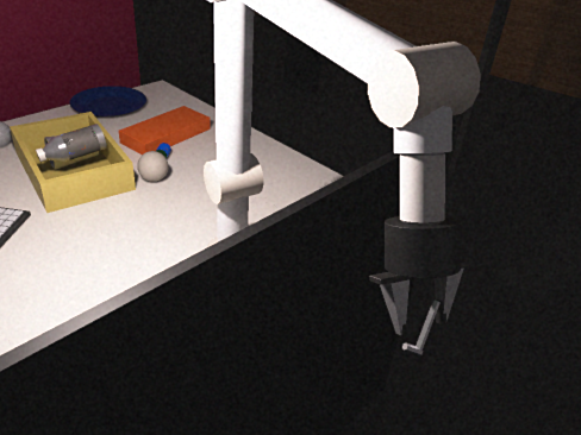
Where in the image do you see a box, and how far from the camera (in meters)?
(164, 130), 1.435 meters

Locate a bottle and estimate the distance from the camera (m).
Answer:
(73, 144), 1.217 m

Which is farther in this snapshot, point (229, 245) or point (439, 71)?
point (229, 245)

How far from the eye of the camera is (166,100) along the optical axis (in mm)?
1683

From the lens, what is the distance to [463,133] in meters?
2.587

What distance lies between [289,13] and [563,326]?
169.2 cm

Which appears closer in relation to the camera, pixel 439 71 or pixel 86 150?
pixel 439 71

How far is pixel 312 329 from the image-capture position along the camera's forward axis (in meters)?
1.056

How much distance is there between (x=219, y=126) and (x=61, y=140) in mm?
514

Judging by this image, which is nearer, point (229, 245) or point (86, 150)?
point (229, 245)

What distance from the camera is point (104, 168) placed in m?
1.192

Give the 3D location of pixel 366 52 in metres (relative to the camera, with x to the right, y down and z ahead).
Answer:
(0.081, -0.176, 0.569)

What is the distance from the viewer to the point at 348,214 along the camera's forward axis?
0.944m

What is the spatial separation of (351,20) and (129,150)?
37.69 inches

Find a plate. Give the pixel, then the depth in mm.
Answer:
[108,100], 1643 mm

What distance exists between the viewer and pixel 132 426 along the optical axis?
0.764m

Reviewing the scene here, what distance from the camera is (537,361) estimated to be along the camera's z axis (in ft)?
5.751

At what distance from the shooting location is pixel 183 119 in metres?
1.495

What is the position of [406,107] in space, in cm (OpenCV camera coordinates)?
(11.4, -10.8, 52.4)

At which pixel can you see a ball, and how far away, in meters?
[152,165], 1.251 meters

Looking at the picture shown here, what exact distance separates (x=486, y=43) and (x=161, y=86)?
1.446m
